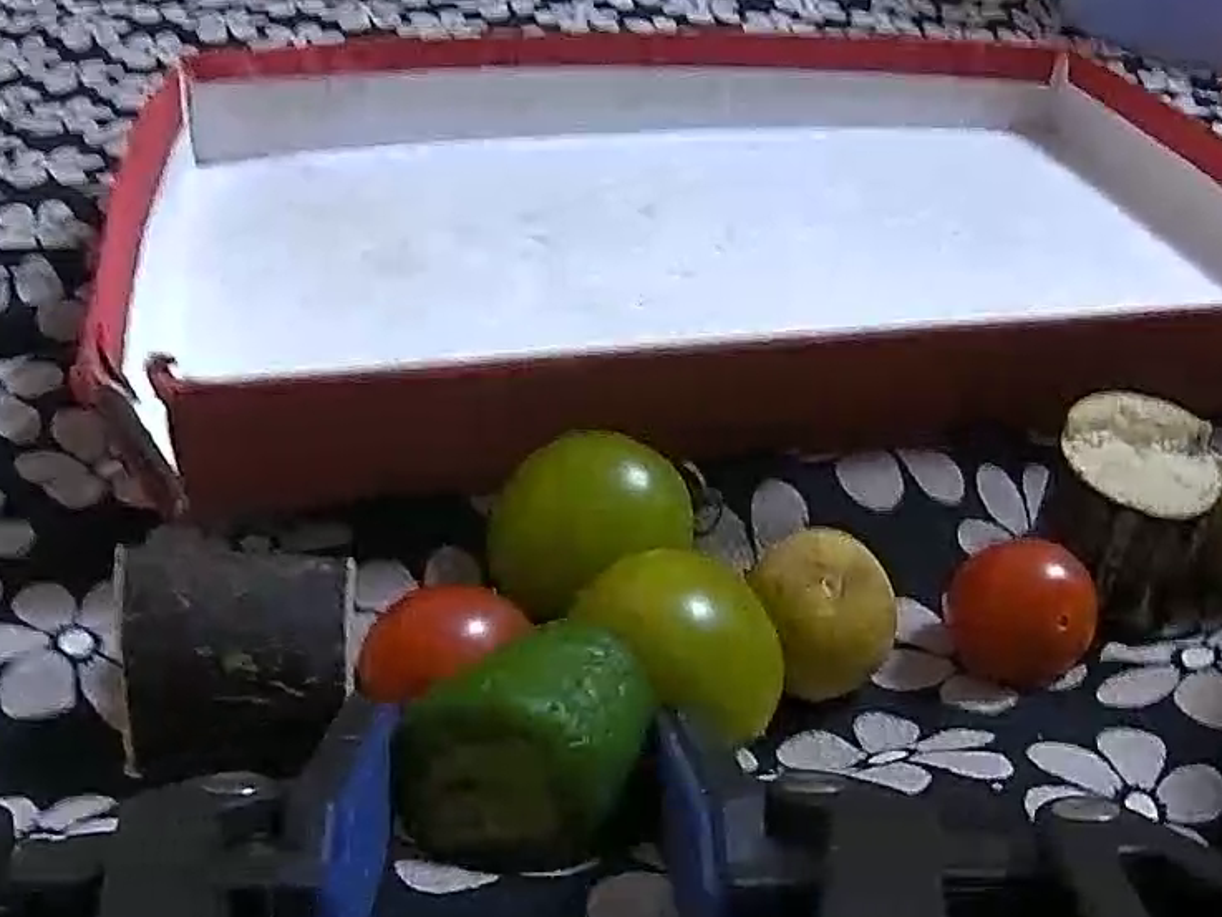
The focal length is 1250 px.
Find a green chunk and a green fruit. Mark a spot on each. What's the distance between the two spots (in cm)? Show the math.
Green chunk: pixel (519, 756), depth ≈ 14.4 cm
Green fruit: pixel (584, 501), depth ≈ 20.0 cm
Difference in the image plane ≈ 2.9 cm
Depth difference = 20.0 − 14.4 = 5.6 cm
Distance = √(difference in the image plane² + depth difference²) = √(2.9² + 5.6²) = 6.3 cm
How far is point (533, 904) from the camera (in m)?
0.143
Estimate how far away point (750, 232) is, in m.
0.337
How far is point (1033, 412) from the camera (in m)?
0.244
